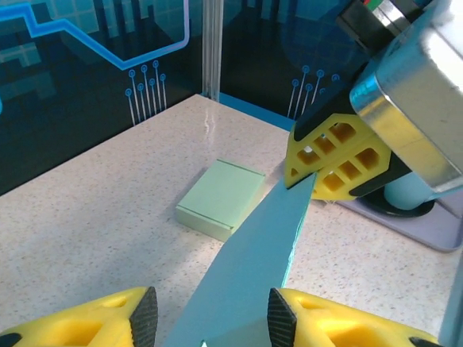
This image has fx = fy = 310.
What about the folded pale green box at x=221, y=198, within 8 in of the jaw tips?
no
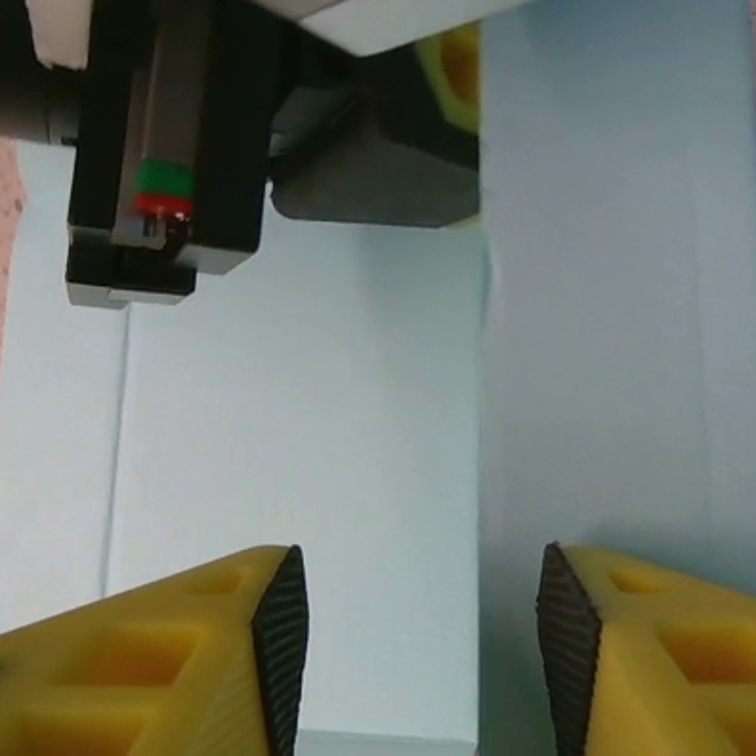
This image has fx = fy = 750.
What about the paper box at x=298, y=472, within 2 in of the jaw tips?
no
